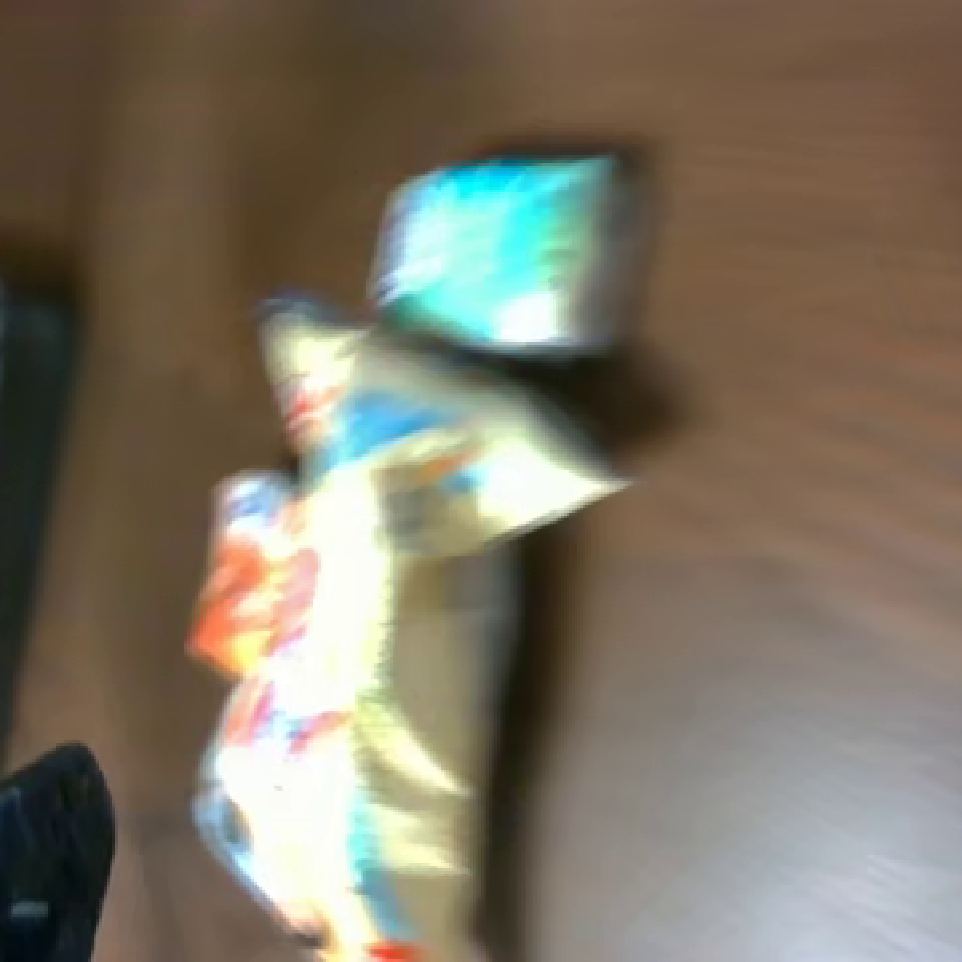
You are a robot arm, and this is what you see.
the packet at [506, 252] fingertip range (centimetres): 18
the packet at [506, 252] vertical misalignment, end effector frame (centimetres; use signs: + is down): -3
